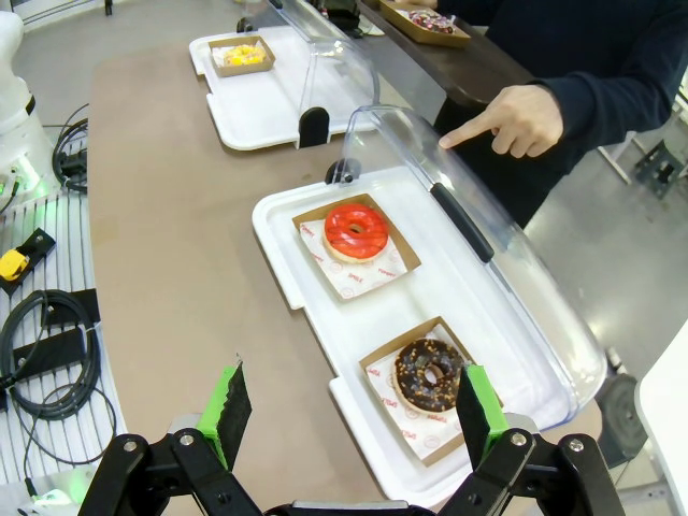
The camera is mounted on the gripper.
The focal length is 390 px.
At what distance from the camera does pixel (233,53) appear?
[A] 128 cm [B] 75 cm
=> B
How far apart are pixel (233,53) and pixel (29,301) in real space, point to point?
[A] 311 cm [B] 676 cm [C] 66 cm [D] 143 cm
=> C
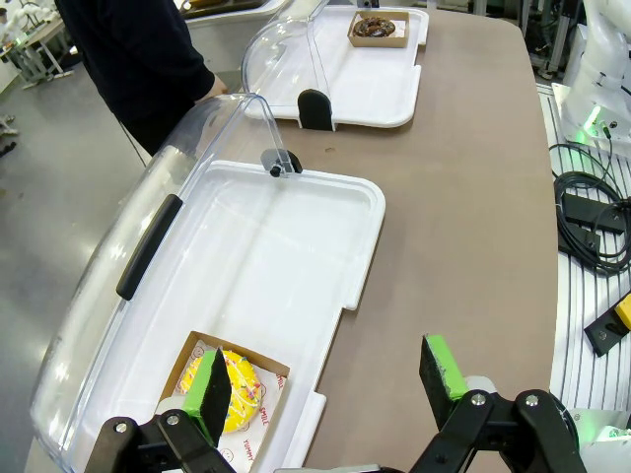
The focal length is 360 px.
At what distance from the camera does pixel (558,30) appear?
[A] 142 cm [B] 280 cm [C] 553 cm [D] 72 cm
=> A
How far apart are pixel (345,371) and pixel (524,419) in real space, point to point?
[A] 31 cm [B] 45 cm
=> A
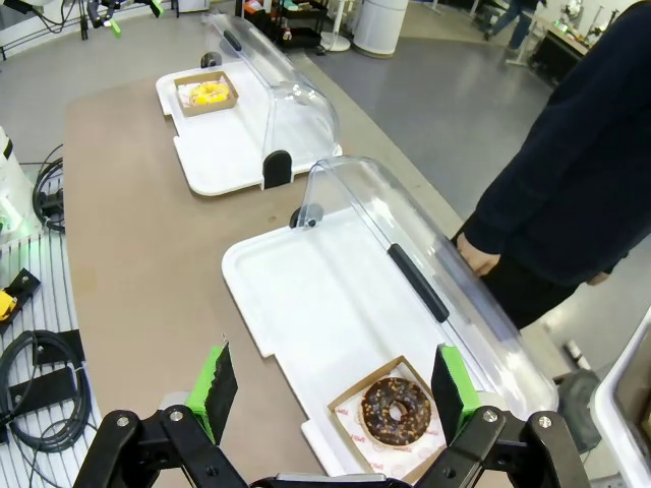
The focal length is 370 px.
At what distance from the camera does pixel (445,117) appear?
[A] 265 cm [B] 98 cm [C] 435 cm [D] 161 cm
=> A
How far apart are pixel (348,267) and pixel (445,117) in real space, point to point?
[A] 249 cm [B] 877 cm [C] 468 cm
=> A
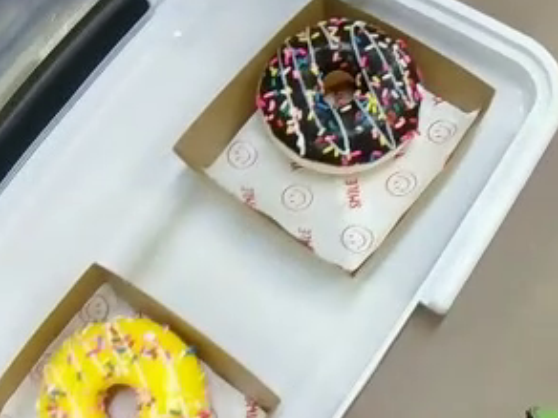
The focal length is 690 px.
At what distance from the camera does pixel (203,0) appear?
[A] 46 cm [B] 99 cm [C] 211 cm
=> A
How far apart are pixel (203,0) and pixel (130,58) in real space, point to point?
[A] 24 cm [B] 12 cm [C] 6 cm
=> C
